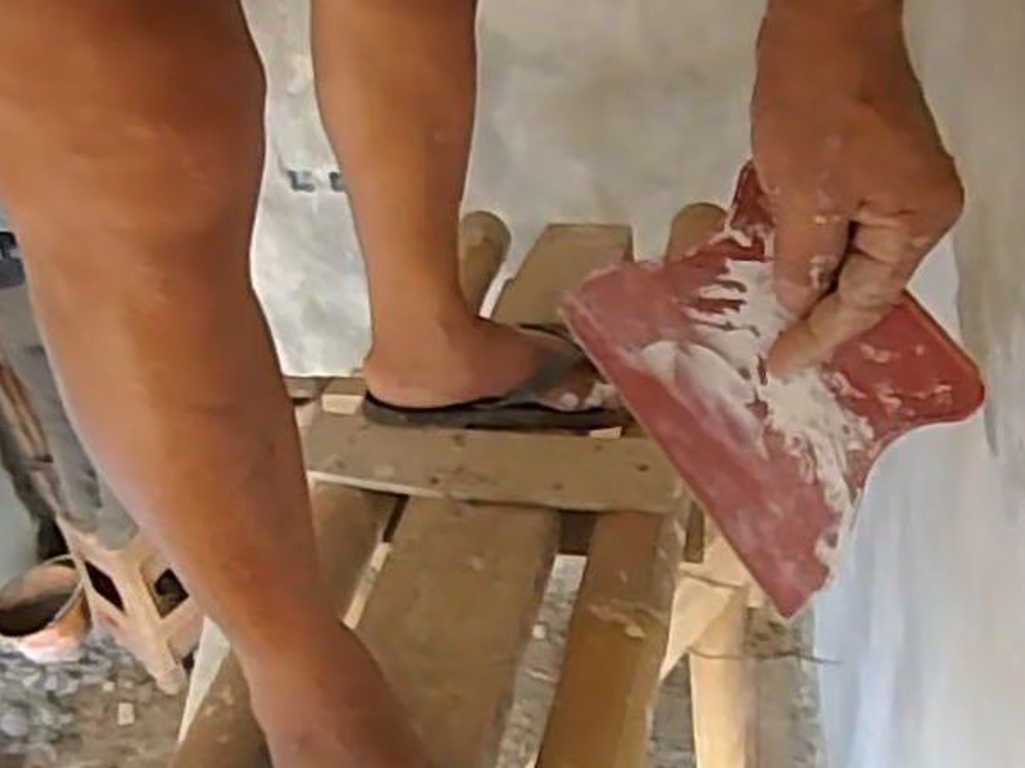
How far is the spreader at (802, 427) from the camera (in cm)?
47.1
